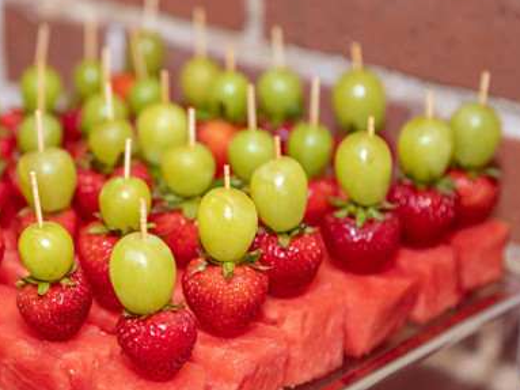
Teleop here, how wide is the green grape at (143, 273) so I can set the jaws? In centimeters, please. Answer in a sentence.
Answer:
The green grape at (143, 273) is approximately 2.4cm in width.
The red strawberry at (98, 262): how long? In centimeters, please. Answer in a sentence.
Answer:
Lengthwise, the red strawberry at (98, 262) comes in at around 3.6cm.
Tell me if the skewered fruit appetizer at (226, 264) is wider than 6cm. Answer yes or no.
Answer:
No.
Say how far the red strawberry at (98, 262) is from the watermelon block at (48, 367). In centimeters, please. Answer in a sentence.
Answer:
From the red strawberry at (98, 262) to the watermelon block at (48, 367) it is 5.3cm.
